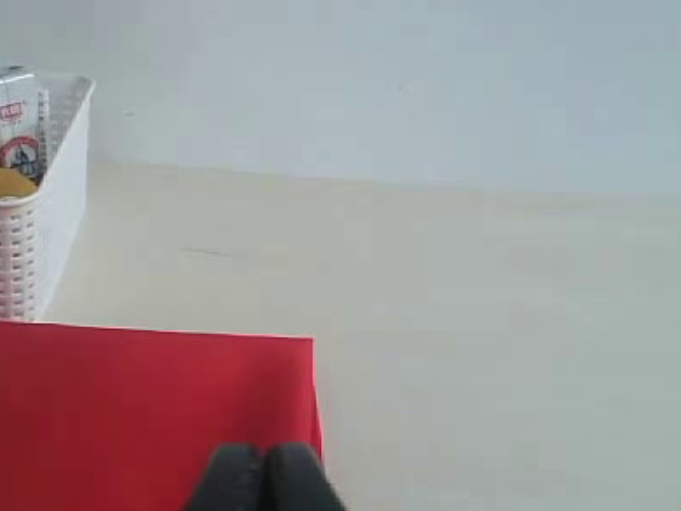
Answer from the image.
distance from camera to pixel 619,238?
0.651 metres
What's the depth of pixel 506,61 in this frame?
0.659 metres
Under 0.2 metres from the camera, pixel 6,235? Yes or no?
No
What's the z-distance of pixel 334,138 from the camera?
0.688 metres
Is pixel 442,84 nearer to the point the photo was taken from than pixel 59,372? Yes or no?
No
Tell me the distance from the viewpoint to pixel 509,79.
0.666 metres
